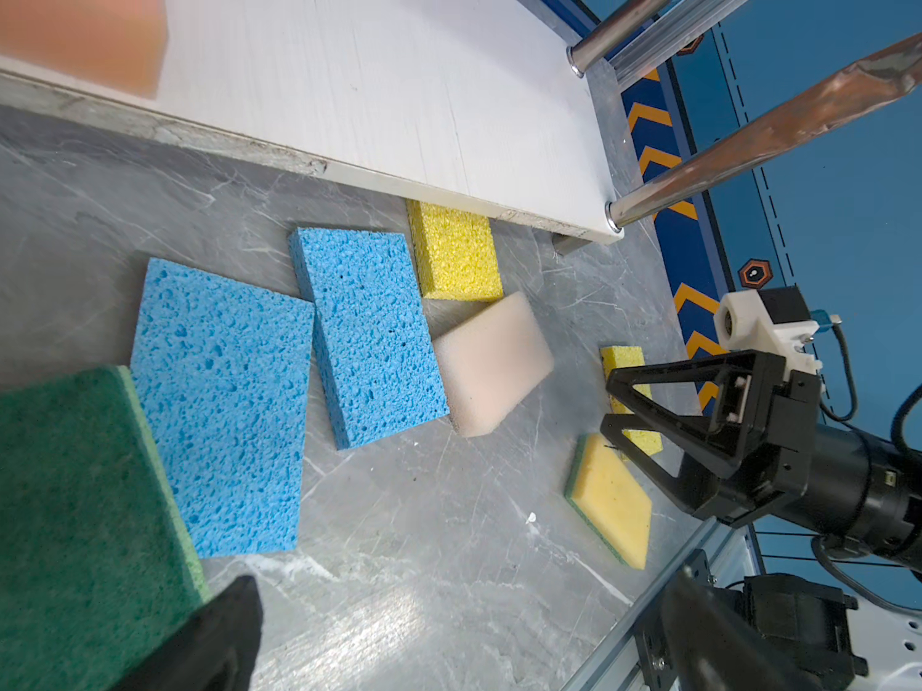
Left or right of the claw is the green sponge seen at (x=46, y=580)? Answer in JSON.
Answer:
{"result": "left"}
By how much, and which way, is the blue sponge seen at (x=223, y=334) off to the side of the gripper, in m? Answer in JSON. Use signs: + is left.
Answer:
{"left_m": 0.112}
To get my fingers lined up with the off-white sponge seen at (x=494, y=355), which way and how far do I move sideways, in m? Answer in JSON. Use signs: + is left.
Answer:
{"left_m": -0.025}
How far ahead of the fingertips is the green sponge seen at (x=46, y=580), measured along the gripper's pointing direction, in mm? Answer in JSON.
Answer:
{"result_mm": 31}
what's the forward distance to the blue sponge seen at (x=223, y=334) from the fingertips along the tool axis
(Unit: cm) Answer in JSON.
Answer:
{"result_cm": 12.2}
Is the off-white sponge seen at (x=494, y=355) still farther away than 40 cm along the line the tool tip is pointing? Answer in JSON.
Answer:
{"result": false}
